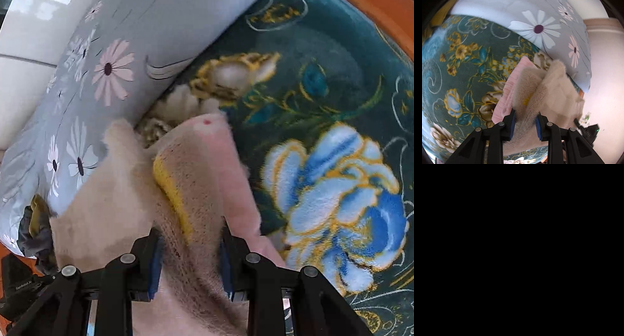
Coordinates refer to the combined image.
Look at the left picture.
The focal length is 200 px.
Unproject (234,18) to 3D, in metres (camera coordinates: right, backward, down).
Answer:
(0.044, -0.213, -0.207)

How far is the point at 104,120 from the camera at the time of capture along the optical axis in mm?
297

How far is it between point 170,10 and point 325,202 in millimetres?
324

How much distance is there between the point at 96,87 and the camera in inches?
12.23

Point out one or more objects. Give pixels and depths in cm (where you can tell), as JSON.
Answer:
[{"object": "blanket", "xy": [331, 79], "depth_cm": 16.4}, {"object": "yellow band", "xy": [172, 188]}]

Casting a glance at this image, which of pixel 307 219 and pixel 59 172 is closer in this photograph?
pixel 307 219

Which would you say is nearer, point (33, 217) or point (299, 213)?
point (299, 213)

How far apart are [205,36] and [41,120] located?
0.866m

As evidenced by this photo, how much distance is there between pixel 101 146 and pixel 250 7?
0.337m

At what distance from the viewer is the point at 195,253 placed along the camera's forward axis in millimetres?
98

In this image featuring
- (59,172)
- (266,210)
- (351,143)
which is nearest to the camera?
(351,143)

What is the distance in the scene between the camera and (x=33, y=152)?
683 millimetres

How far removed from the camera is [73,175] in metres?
0.384

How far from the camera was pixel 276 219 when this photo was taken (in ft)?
0.650

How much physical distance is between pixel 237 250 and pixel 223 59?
237 millimetres

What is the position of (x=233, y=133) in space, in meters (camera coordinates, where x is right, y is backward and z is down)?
(0.032, -0.227, -0.041)

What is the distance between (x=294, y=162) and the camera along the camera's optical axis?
18.9cm

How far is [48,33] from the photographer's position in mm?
662
